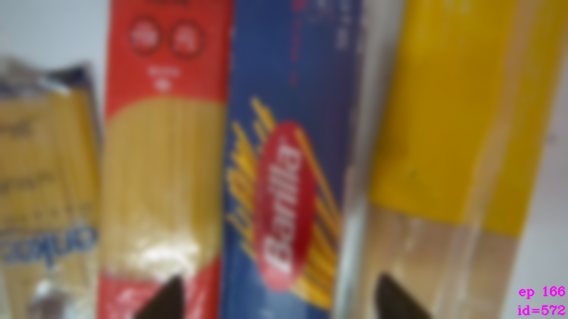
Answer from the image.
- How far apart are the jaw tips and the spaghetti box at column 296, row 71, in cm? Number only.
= 9.4
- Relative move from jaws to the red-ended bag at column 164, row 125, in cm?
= 6.6 to the left, 3.6 up, 7.6 forward
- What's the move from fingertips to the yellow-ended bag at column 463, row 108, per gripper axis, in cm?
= 9.5 to the right, 5.4 up, 5.1 forward
